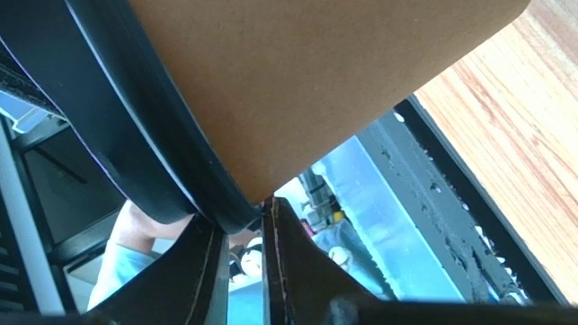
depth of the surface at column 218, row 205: 10.4 cm
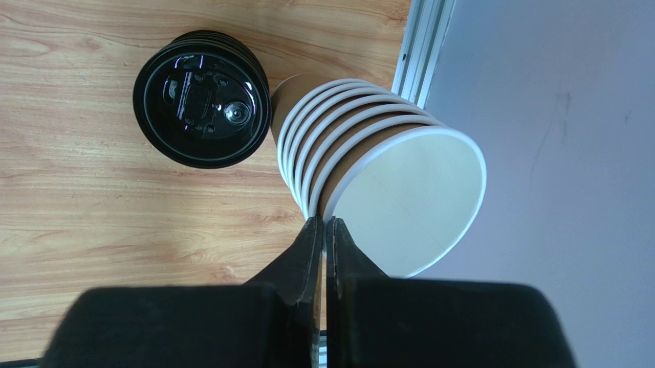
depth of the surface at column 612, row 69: 20.0 cm
